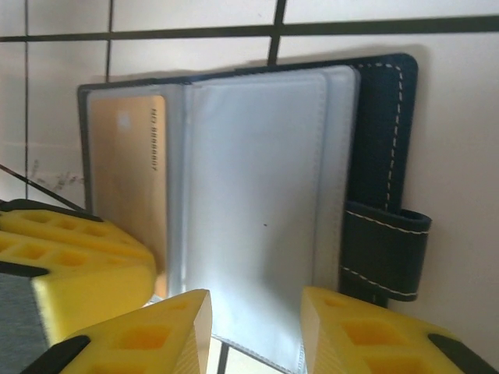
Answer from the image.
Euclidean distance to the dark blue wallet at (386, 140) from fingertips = 61 mm
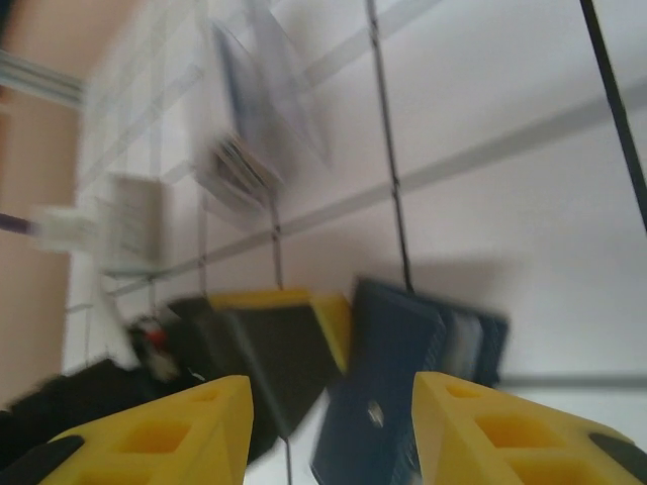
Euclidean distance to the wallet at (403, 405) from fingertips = 83 mm
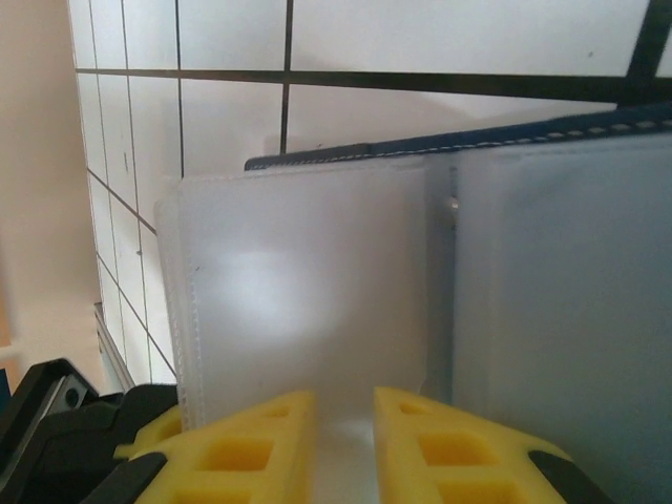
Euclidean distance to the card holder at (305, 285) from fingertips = 29 mm
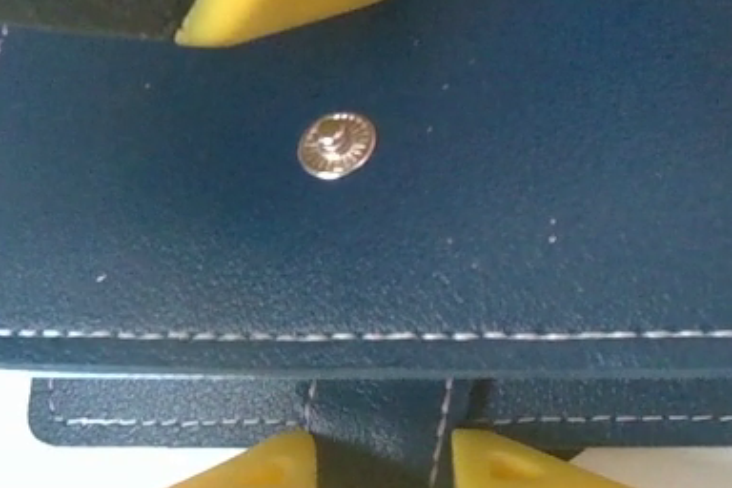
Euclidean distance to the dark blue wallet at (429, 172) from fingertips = 40 mm
